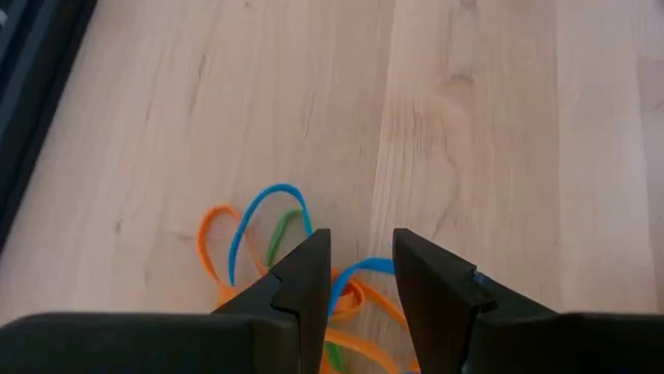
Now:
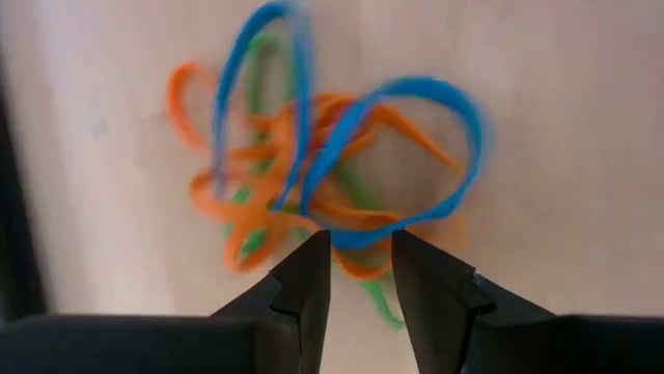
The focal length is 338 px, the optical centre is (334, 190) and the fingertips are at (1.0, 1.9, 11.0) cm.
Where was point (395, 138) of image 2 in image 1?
[374, 314]
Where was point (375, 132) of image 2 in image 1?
[359, 305]
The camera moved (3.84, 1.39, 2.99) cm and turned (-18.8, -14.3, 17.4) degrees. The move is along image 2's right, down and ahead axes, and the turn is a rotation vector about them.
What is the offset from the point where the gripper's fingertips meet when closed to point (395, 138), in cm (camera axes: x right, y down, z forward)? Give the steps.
In image 1: (374, 314)
Lens distortion: small
Without the rotation = (374, 314) rotated by (18.8, 14.3, -17.4) degrees = (478, 173)
Shift in x = 478 - 395 = 83 px
Pixels from centre = 478 - 334 = 144 px
Depth = (focal length * move right - pixels from centre * move ahead) / shift = (338 * 3.84 - 144 * 2.99) / 83 = (1297.92 - 430.56) / 83 = 867.36 / 83 = 10.5 cm
Right of the camera = (x - centre x) * depth / focal length = (395 - 334) * 10.5 / 338 = 1.9 cm
Down from the camera = (y - centre y) * depth / focal length = (138 - 190) * 10.5 / 338 = -1.6 cm
Offset = (right, down, depth) - fingertips = (1.9, -1.6, 10.5) - (1.0, 1.9, 11.0) = (0.9, -3.5, -0.5) cm
Between the fingers? no
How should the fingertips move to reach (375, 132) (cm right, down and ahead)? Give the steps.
In image 1: (359, 305)
Lens distortion: small
Without the rotation = (359, 305) rotated by (18.8, 14.3, -17.4) degrees = (461, 169)
Shift in x = 461 - 375 = 86 px
Pixels from centre = 461 - 334 = 127 px
Depth = (focal length * move right - pixels from centre * move ahead) / shift = (338 * 3.84 - 127 * 2.99) / 86 = (1297.92 - 379.73) / 86 = 918.19 / 86 = 10.7 cm
Right of the camera = (x - centre x) * depth / focal length = (375 - 334) * 10.7 / 338 = 1.3 cm
Down from the camera = (y - centre y) * depth / focal length = (132 - 190) * 10.7 / 338 = -1.8 cm
Offset = (right, down, depth) - fingertips = (1.3, -1.8, 10.7) - (1.0, 1.9, 11.0) = (0.3, -3.7, -0.3) cm
Between the fingers? no
